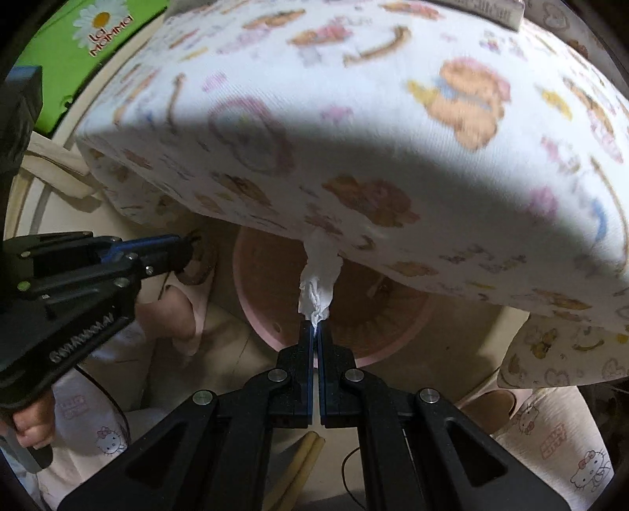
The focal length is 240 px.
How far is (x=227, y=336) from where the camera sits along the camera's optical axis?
49.8 cm

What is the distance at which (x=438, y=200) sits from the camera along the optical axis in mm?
54

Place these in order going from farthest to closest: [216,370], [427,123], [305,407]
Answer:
1. [216,370]
2. [305,407]
3. [427,123]

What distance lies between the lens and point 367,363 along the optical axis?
230 millimetres

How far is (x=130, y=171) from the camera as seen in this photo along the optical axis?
25.0 cm

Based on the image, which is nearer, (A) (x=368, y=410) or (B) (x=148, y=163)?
(A) (x=368, y=410)

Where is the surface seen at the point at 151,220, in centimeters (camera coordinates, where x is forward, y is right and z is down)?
(34.1, -27.9, -7.6)

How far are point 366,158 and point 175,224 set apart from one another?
473mm

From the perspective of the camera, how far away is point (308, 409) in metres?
0.067

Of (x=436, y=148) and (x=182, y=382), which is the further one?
(x=182, y=382)

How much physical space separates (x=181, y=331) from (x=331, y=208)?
48.1 cm

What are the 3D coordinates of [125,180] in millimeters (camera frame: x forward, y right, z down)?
(253, -271, -121)

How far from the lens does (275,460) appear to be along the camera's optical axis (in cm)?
42.1

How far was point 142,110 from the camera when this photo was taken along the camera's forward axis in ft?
0.254

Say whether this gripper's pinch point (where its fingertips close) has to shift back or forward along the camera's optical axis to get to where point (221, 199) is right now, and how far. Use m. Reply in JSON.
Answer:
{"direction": "forward", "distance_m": 0.029}

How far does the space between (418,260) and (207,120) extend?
108 millimetres

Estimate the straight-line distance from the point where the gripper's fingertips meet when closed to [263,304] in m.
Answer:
0.176

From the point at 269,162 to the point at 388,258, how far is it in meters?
0.085

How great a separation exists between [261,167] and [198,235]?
1.748ft

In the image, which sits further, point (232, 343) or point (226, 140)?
point (232, 343)

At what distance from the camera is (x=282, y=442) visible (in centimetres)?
42.8

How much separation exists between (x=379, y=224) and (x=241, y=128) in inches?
2.36

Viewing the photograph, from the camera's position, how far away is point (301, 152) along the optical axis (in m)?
0.063

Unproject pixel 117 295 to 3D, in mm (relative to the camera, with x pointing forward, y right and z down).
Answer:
(70, -77, 12)

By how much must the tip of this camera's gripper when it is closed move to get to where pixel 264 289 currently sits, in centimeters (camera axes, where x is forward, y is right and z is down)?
(18.6, -6.7, -0.3)

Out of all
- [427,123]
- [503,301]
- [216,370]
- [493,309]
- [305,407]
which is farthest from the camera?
[216,370]

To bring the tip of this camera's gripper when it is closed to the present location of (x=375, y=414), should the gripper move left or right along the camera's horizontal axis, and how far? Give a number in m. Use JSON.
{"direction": "right", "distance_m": 0.016}
